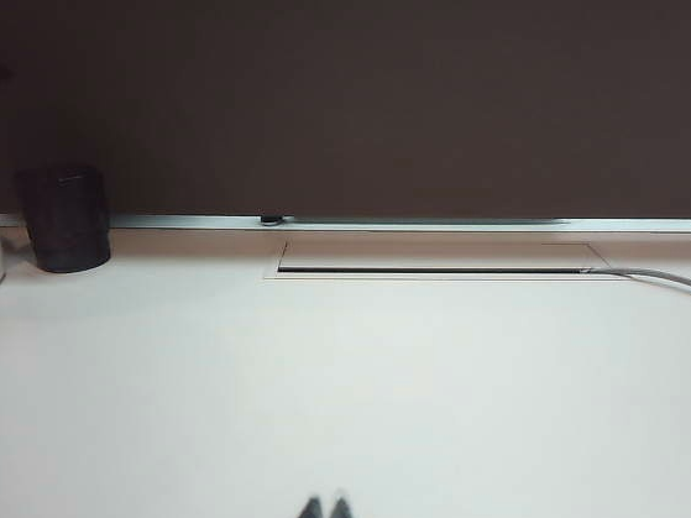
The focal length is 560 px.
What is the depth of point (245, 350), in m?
0.469
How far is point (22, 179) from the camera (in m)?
0.565
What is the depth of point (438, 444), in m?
0.368
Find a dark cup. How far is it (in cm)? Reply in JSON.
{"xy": [64, 203], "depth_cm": 57.6}
